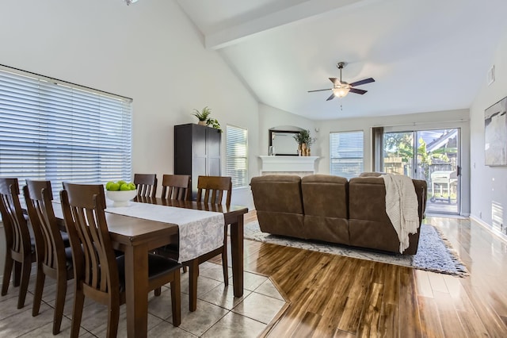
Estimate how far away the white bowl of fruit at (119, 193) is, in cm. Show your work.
Edge pixels: (105, 193), (137, 193)
Real size ≈ 26.6 cm
Size in pixels = 137 - 105 = 32 px
Focal length ≈ 250 px
Depth = focal length · real size / size in pixels = 250 · 26.6 / 32 = 207.8 cm
